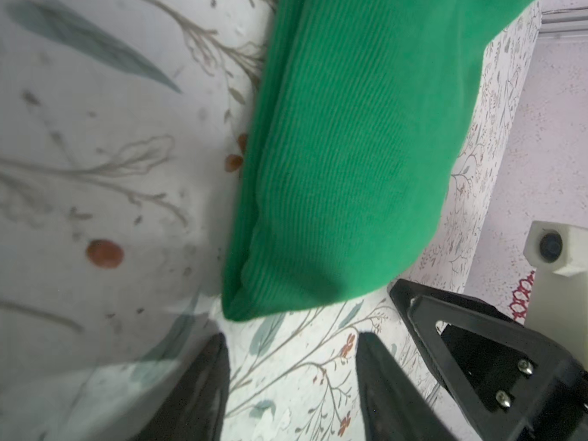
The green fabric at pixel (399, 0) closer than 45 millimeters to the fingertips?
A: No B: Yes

A: No

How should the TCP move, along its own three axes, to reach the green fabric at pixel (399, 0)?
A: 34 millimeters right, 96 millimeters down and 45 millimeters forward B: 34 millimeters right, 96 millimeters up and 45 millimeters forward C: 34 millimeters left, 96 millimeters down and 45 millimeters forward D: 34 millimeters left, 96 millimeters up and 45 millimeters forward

B: 34 millimeters right, 96 millimeters up and 45 millimeters forward

